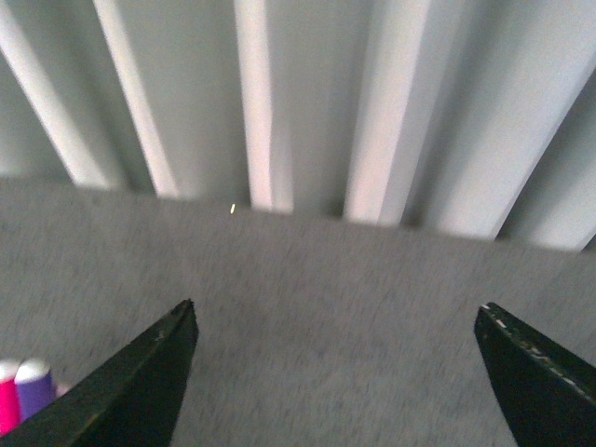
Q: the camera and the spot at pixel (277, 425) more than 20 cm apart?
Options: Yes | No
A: Yes
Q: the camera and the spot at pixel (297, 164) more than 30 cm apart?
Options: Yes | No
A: Yes
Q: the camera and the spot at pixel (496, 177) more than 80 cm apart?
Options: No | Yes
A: No
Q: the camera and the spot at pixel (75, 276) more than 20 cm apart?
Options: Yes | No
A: Yes
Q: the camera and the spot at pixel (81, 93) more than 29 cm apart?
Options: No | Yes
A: Yes
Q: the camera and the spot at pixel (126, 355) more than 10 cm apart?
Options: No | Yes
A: No
